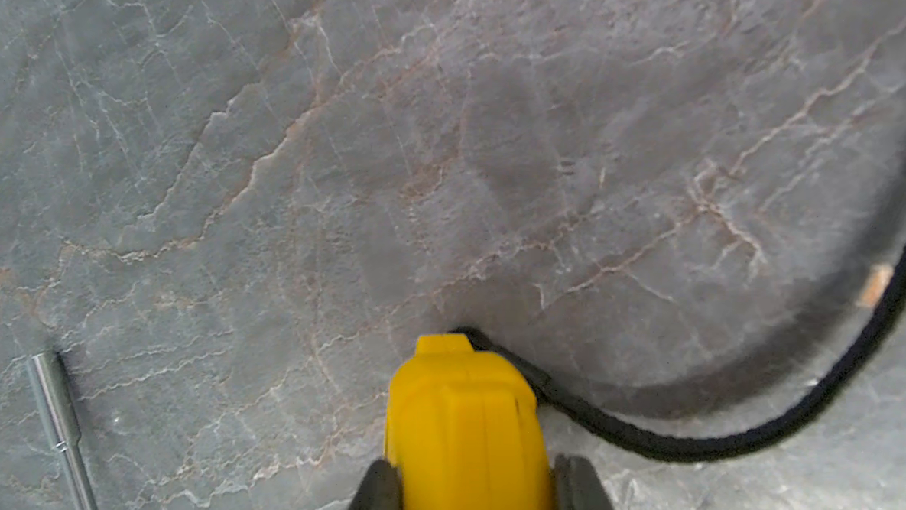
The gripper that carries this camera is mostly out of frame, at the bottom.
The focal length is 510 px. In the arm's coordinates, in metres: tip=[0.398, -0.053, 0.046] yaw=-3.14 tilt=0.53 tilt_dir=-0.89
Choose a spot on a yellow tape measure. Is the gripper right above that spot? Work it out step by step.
Yellow tape measure: at (462, 410)
Spot straight below the gripper: (474, 494)
Error right in the image ≈ 0.003 m
Error up in the image ≈ 0.020 m
Image right, in the arm's axes = (cos(yaw), sin(yaw)) = (cos(-3.14), sin(-3.14)) = (-1.000, -0.002)
Image up, in the arm's axes = (-sin(yaw), cos(yaw)) = (0.002, -1.000)
Move = error right × image right + error up × image up = 0.003 × (-1.000, -0.002) + 0.020 × (0.002, -1.000) = (-0.003, -0.020) m
New position = tip + move = (0.398, -0.053) + (-0.003, -0.020) = (0.395, -0.073) m
Length of the move = √((-0.003)² + (-0.020)²) = 0.02022 m
Lined up (within 0.02 m)? 0.02022 ≥ 0.02, so no
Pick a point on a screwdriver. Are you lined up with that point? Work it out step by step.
Screwdriver: at (82, 488)
Spot straight below the gripper: (474, 494)
Error right in the image ≈ -0.166 m
Error up in the image ≈ -0.053 m
Image right, in the arm's axes = (cos(yaw), sin(yaw)) = (cos(-3.14), sin(-3.14)) = (-1.000, -0.002)
Image up, in the arm's axes = (-sin(yaw), cos(yaw)) = (0.002, -1.000)
Move = error right × image right + error up × image up = -0.166 × (-1.000, -0.002) + (-0.053) × (0.002, -1.000) = (0.166, 0.053) m
New position = tip + move = (0.398, -0.053) + (0.166, 0.053) = (0.564, 0.000) m
Length of the move = √(0.166² + 0.053²) = 0.174 m
Lined up (within 0.02 m)? 0.174 ≥ 0.02, so no
